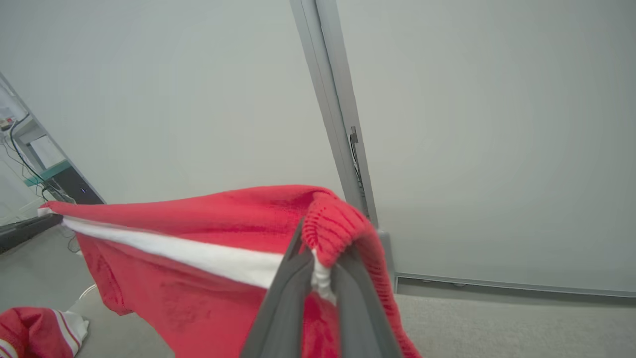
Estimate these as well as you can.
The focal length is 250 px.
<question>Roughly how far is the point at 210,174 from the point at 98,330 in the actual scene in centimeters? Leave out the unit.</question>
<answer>41.0</answer>
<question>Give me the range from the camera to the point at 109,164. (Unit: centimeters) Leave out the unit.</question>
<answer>82.1</answer>
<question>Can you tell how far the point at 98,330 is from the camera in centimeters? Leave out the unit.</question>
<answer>39.5</answer>
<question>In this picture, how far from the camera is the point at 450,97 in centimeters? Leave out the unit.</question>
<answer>38.0</answer>
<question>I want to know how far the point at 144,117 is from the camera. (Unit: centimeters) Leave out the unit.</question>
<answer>63.2</answer>
